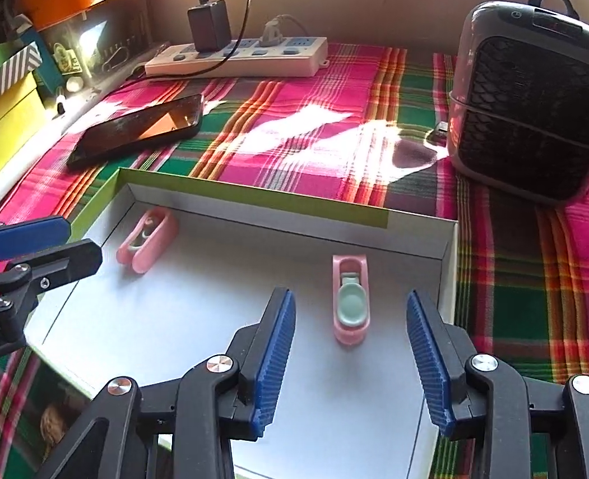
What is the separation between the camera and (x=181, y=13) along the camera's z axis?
507mm

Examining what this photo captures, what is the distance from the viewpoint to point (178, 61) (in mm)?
397

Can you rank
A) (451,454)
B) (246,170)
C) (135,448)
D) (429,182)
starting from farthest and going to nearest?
(246,170)
(429,182)
(451,454)
(135,448)

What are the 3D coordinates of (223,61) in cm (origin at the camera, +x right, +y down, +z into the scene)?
(-9.2, -20.9, 37.0)

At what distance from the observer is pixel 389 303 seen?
0.18 m

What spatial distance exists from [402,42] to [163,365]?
18.93 inches

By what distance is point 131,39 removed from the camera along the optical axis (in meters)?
0.50

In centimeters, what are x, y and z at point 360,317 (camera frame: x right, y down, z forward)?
(3.0, 3.6, 15.4)

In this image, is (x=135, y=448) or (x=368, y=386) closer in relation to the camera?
(x=135, y=448)

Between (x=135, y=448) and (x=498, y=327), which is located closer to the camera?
(x=135, y=448)

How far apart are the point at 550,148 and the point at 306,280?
0.17 metres

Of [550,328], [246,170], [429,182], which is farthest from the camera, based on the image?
[246,170]

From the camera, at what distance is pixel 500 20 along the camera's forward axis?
0.14 m

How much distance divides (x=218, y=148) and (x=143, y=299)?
14.7 cm

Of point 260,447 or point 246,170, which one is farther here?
point 246,170

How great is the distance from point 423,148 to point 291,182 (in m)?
0.11

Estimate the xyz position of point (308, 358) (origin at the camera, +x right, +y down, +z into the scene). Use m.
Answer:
(0.006, 0.060, 0.168)

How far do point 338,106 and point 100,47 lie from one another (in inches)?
17.51

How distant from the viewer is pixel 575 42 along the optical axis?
0.12 meters

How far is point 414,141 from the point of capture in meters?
0.26

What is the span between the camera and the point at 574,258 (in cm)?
17.3

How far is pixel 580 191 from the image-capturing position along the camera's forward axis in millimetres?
170

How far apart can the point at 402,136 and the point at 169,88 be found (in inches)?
12.12
